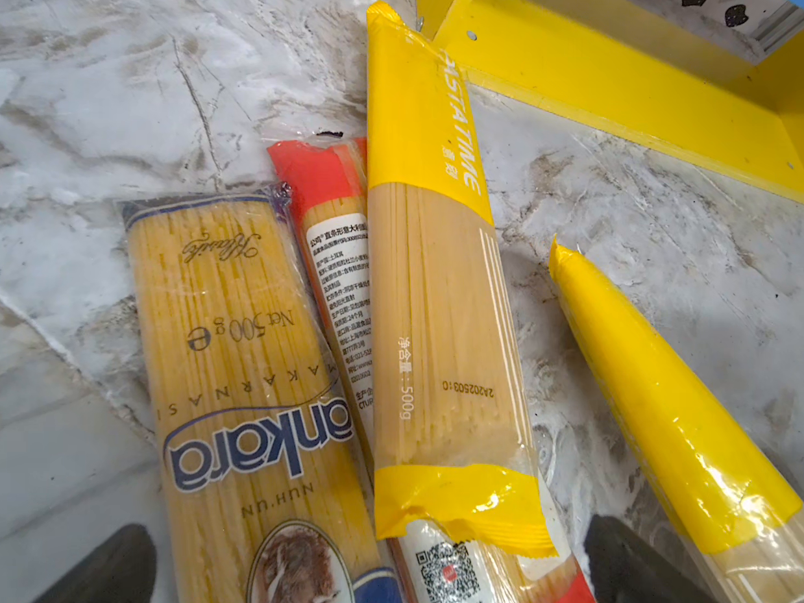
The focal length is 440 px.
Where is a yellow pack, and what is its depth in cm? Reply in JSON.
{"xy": [452, 446], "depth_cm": 17.1}
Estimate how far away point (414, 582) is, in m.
0.183
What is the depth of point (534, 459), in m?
0.194
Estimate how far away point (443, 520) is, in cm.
16.1
